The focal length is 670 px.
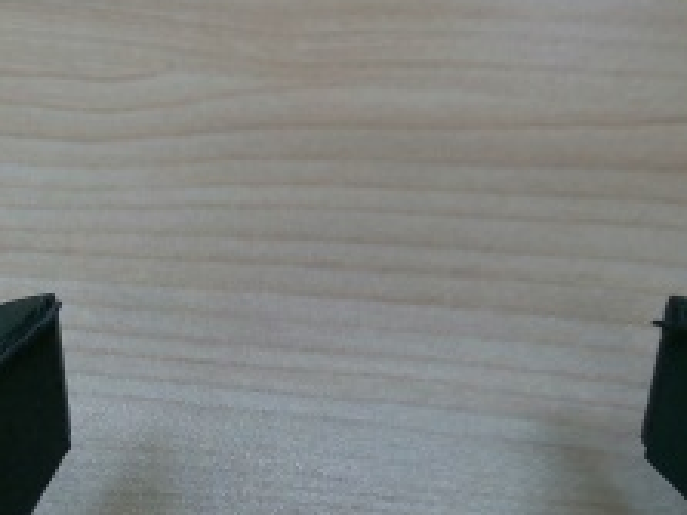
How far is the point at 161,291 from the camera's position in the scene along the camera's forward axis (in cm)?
12.9

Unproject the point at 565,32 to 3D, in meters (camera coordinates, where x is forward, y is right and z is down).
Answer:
(0.168, 0.053, -0.054)

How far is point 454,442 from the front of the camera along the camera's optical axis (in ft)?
0.38

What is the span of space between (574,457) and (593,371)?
0.055 ft

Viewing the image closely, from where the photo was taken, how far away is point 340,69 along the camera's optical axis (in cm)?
16.0

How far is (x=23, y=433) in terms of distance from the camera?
7.4 centimetres

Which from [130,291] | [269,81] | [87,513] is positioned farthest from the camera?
[269,81]

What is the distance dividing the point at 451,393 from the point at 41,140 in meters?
0.10

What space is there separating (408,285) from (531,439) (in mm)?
36

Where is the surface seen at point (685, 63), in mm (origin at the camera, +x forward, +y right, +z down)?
(164, 79, -45)

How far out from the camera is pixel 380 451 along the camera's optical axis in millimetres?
115

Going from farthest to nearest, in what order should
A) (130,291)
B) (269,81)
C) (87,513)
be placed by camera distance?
(269,81) > (130,291) > (87,513)

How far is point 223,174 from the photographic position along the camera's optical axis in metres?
0.14

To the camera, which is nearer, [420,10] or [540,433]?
[540,433]

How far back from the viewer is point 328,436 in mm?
116

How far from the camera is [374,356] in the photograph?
12.4 cm

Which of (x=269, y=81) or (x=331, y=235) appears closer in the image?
(x=331, y=235)

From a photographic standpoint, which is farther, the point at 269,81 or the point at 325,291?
the point at 269,81

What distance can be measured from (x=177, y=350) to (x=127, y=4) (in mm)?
98

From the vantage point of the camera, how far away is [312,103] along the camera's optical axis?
15.5 cm

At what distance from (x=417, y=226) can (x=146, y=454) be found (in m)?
0.07

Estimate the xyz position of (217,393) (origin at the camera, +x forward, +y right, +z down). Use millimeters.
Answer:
(119, -23, 25)

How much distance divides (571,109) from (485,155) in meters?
0.02
